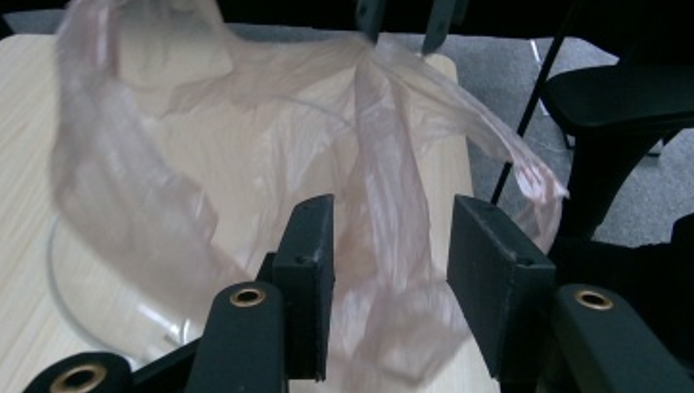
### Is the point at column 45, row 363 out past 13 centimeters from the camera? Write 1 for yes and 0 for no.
1

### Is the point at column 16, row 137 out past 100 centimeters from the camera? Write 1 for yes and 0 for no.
0

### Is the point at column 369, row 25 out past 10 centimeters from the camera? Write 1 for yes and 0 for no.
1

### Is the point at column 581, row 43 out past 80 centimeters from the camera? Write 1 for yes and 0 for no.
1

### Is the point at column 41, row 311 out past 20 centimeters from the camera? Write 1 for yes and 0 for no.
1

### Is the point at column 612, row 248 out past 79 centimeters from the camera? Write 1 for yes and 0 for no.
0

